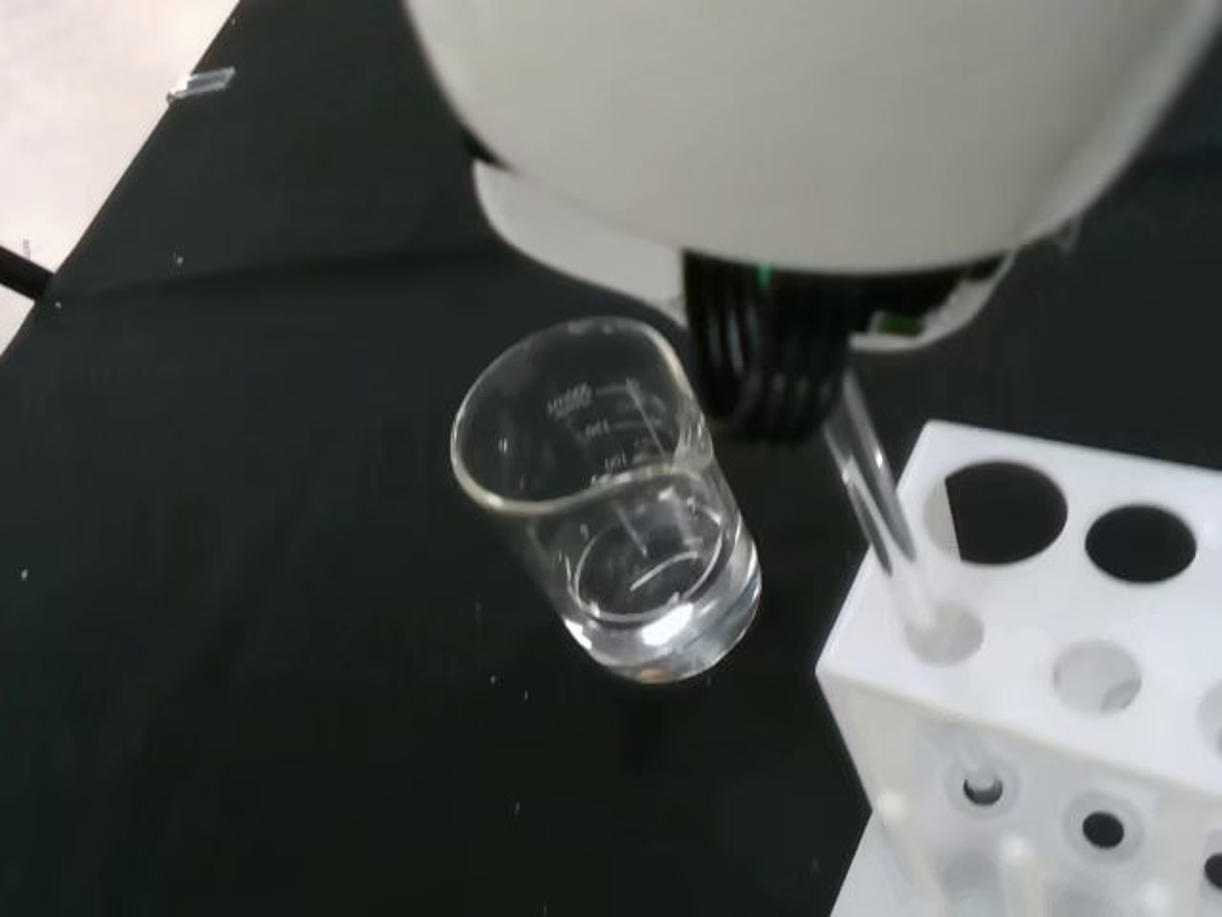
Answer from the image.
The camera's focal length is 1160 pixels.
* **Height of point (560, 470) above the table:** 4.7 cm
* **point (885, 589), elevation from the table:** 8.4 cm
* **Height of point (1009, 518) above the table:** 7.5 cm
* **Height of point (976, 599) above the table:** 8.3 cm
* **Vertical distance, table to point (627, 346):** 8.8 cm
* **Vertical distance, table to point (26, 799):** 0.0 cm
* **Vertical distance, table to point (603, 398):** 6.6 cm
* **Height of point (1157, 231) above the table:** 0.0 cm
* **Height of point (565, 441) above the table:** 5.6 cm
